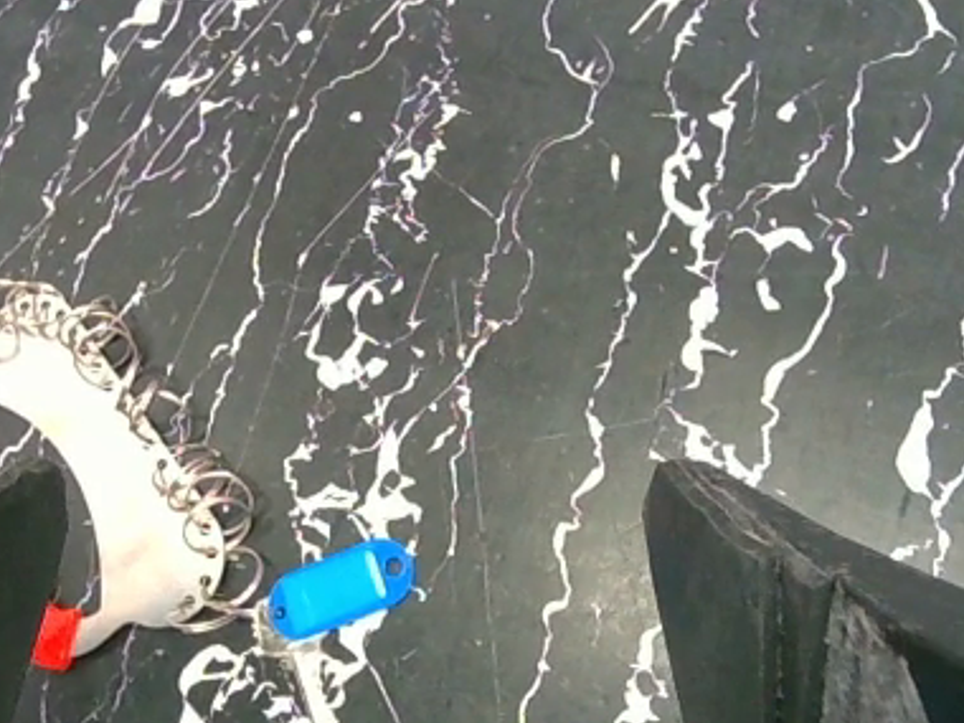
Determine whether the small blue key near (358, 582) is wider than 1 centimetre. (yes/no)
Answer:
Yes.
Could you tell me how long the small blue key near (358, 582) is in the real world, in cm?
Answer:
4.9
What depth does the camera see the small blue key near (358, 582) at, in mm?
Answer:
313
